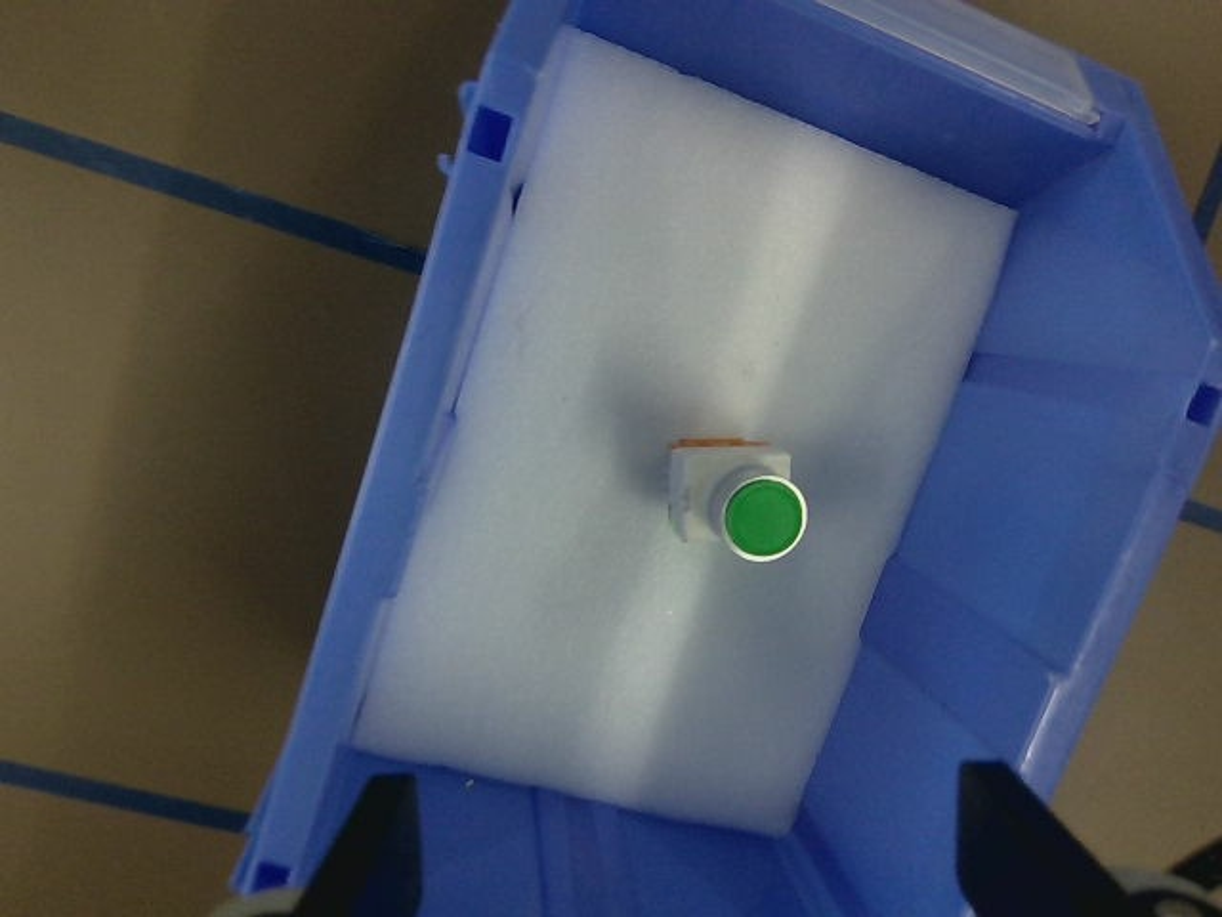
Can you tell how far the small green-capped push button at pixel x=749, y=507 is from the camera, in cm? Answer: 33 cm or so.
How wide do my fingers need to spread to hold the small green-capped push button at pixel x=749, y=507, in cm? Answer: I'd say 3 cm.
